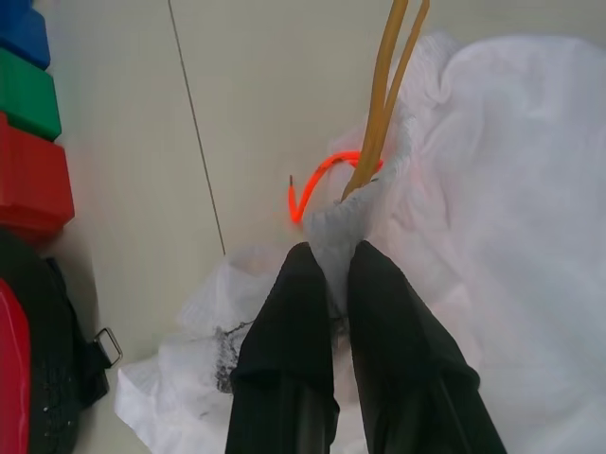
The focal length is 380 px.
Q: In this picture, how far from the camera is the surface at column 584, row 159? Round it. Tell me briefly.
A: Depth: 19 cm.
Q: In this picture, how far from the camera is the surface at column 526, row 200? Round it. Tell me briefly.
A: Depth: 20 cm.
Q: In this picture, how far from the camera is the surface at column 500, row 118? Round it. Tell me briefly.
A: Depth: 22 cm.
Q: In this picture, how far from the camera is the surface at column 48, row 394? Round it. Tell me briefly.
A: Depth: 28 cm.
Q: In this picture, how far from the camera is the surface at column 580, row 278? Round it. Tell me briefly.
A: Depth: 19 cm.
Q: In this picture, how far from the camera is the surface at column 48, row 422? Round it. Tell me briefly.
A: Depth: 28 cm.
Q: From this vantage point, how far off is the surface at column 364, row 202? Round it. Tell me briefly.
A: Around 8 cm.
